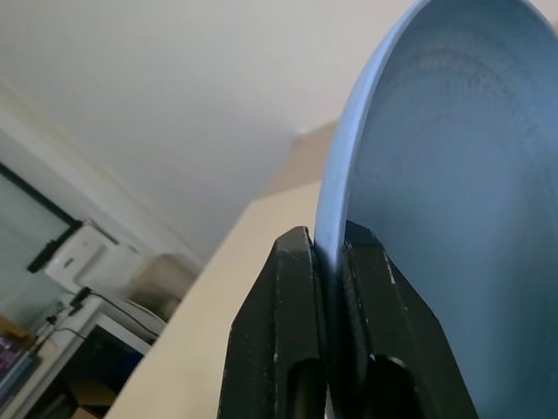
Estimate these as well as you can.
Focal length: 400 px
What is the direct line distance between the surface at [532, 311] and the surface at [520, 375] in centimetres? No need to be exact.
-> 3 centimeters
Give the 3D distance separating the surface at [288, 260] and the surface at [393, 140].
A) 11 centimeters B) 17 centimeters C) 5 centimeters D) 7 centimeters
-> D
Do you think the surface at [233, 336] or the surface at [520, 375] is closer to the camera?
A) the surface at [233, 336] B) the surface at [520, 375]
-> A
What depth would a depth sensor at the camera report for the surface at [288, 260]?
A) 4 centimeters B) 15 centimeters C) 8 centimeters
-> C
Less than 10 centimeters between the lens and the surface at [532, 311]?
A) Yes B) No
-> B
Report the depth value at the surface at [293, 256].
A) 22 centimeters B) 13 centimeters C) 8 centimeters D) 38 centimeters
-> C
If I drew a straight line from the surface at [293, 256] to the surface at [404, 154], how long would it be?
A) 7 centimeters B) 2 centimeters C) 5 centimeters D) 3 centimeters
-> A
